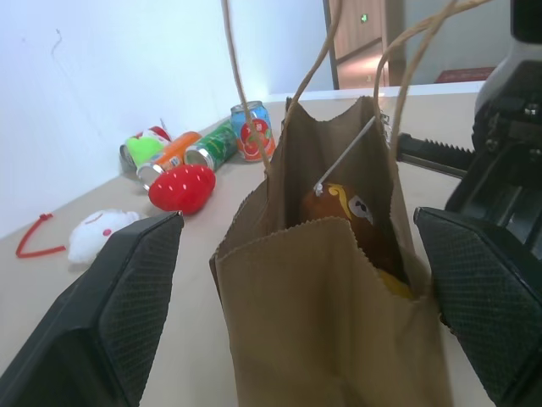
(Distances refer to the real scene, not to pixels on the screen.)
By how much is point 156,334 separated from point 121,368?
0.62 inches

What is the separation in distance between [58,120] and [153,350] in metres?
0.636

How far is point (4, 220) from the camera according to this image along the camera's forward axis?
1.754 feet

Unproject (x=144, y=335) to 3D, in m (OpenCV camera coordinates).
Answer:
(-0.027, 0.028, 0.071)

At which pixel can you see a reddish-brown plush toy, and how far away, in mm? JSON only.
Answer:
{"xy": [339, 208], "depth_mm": 182}

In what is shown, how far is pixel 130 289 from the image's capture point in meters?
0.067

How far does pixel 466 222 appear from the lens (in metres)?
0.081

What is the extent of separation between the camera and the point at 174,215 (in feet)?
0.315

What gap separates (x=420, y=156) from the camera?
0.187 m

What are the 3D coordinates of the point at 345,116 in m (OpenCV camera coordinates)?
(0.050, -0.059, 0.224)

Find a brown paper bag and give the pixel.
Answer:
[339,306]

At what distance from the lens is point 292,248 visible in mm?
115

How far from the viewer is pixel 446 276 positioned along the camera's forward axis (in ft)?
0.285

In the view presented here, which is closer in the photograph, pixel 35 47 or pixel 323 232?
pixel 323 232

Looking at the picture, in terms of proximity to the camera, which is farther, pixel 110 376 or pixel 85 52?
pixel 85 52

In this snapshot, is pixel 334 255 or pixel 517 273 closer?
pixel 517 273

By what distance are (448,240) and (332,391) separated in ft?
0.270

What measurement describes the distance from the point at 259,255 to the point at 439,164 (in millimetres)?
120

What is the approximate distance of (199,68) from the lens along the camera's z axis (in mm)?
804
